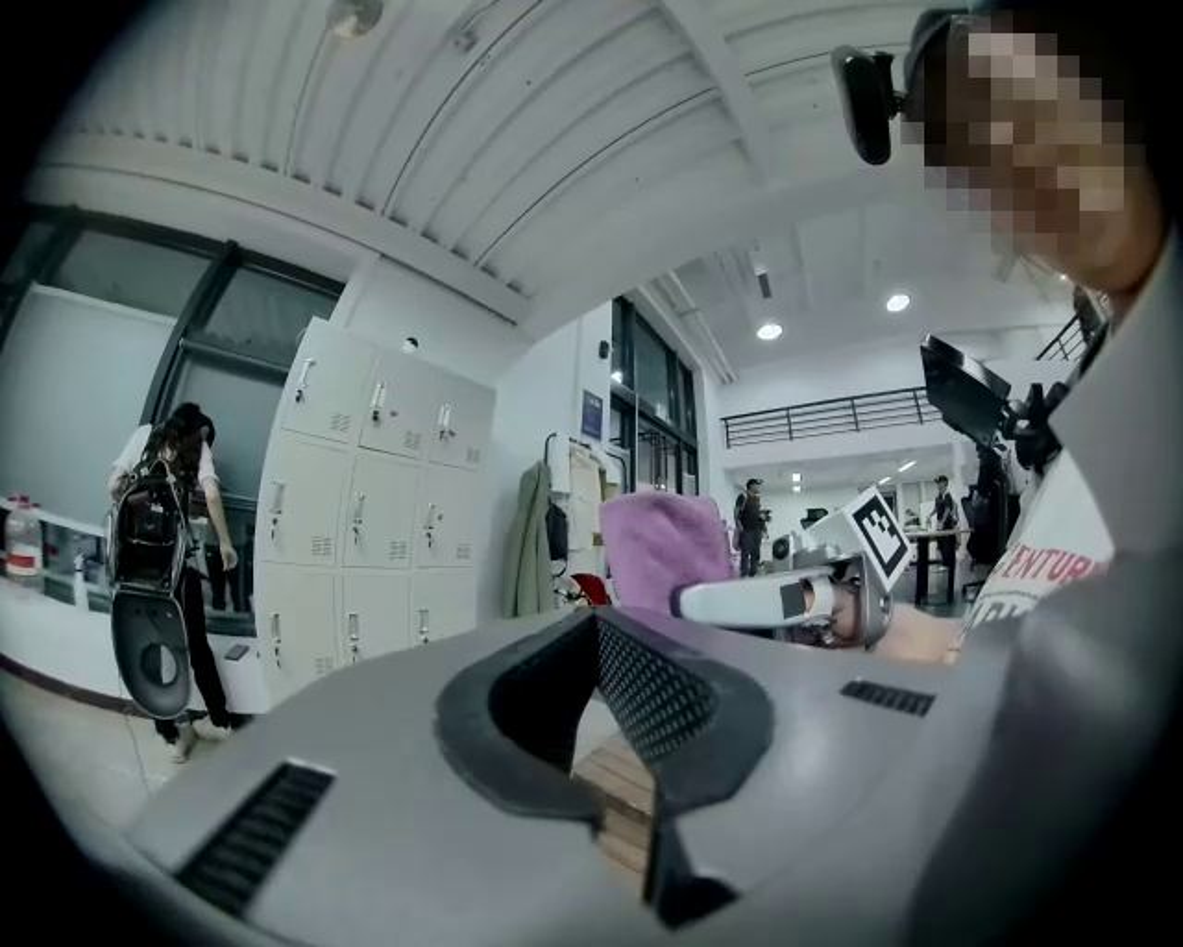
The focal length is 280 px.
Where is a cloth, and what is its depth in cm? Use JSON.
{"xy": [662, 541], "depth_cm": 15.8}
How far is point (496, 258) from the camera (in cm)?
160.7
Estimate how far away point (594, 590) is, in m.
2.026
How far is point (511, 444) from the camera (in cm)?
194.0
